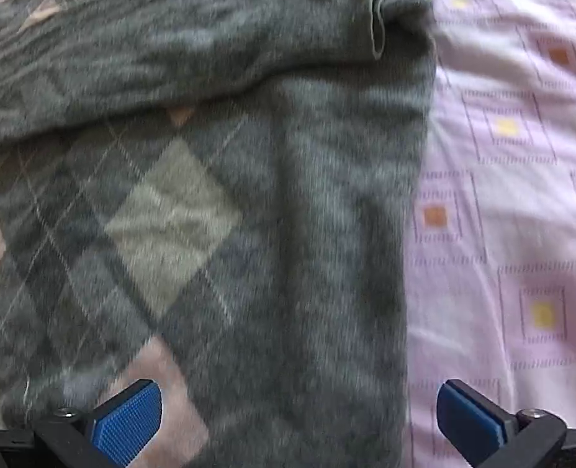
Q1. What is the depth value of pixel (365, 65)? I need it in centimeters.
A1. 20.6 cm.

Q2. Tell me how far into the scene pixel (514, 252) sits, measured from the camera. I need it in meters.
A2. 0.165 m.

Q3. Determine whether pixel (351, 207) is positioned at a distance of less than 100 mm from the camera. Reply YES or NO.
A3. NO.

